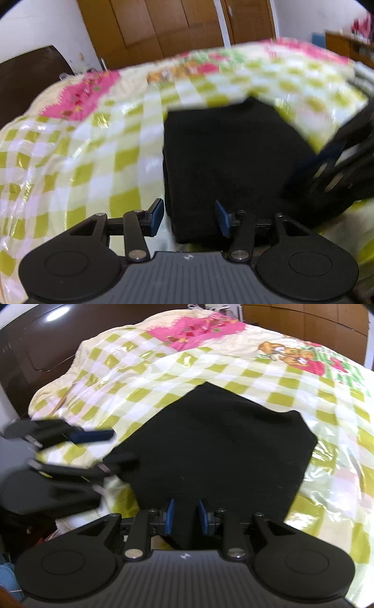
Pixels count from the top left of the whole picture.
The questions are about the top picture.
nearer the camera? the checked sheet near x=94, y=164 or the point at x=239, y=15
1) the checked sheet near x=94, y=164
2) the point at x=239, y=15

1

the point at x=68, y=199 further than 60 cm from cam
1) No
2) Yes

1

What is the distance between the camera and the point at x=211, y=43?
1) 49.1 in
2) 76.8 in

2

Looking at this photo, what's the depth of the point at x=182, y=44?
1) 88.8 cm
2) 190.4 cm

2

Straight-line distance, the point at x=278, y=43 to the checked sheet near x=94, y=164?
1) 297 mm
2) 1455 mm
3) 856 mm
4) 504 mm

2

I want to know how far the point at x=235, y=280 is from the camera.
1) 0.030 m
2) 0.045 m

2

